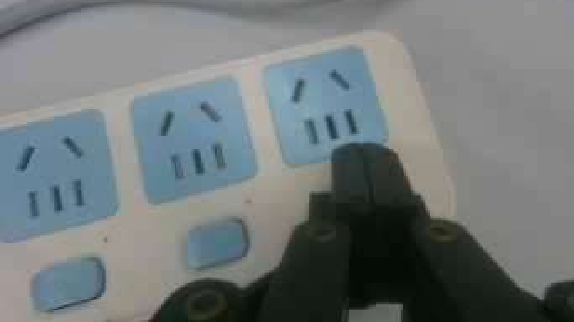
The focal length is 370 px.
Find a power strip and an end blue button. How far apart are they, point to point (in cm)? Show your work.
Power strip: pixel (146, 183), depth ≈ 10.8 cm
End blue button: pixel (71, 284), depth ≈ 10.1 cm
Gap in the image plane ≈ 3.3 cm
Depth gap = 10.8 - 10.1 = 0.7 cm
Straight-line distance = sqrt(gap in the image plane^2 + depth gap^2) = sqrt(3.3^2 + 0.7^2) = 3.4 cm
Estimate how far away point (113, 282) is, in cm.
10.3
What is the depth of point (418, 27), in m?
0.157
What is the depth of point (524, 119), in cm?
15.1
